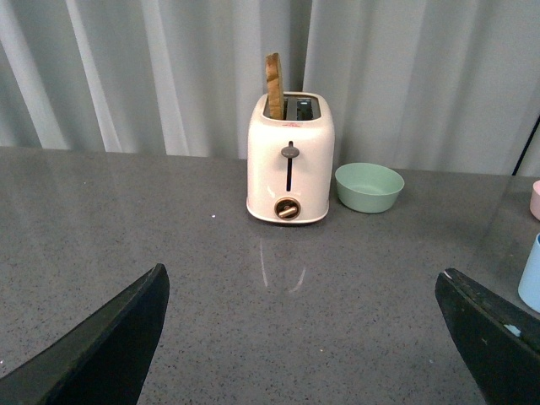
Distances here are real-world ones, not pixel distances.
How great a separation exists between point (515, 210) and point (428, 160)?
20.0 cm

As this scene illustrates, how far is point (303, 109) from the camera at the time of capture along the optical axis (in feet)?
1.871

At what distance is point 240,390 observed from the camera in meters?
0.317

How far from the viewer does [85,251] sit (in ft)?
1.616

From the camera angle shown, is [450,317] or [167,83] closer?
[450,317]

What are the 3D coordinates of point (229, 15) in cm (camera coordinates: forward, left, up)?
(62.1, 7.5, 35.6)

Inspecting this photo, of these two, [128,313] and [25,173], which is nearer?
[128,313]

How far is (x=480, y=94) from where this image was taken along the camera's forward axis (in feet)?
2.133

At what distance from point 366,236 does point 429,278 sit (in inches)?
4.39

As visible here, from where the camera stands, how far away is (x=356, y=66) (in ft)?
2.150

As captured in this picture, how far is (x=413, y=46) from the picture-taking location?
60.5 centimetres

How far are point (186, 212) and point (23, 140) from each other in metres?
0.550

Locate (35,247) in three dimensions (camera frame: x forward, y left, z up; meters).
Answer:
(0.498, 0.349, -0.060)

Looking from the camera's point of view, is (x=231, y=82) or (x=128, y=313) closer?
(x=128, y=313)

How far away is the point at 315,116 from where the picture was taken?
0.519 metres

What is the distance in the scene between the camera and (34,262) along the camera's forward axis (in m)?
0.470

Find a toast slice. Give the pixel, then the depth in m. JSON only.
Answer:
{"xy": [275, 84], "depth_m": 0.505}

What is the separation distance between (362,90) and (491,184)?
0.331 meters
